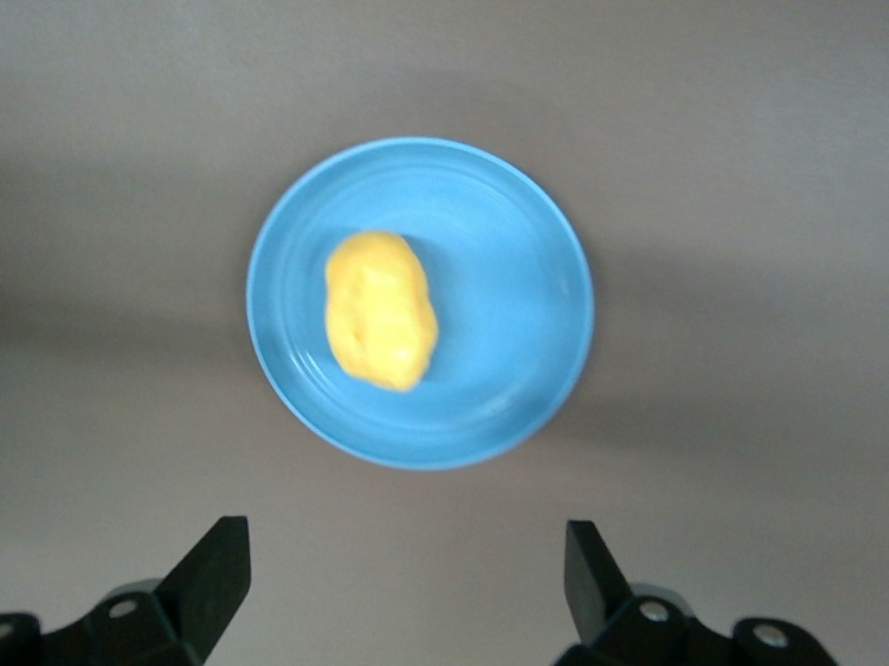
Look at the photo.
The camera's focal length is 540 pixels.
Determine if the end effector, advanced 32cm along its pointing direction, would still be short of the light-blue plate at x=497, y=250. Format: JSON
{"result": false}
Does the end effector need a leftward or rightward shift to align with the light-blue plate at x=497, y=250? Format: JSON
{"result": "right"}
